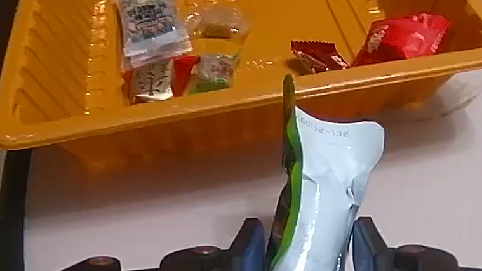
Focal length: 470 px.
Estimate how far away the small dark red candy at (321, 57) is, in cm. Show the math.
True size ≈ 3.2 cm
Endpoints: (294, 56), (343, 58)
Size in the image = √((343 - 294)² + (58 - 56)²) = 49 px
Distance = focal length × true size / size in the image = 470 × 3.2 / 49 = 30.7 cm
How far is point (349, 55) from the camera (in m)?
0.321
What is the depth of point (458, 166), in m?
0.272
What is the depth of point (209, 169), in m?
0.263
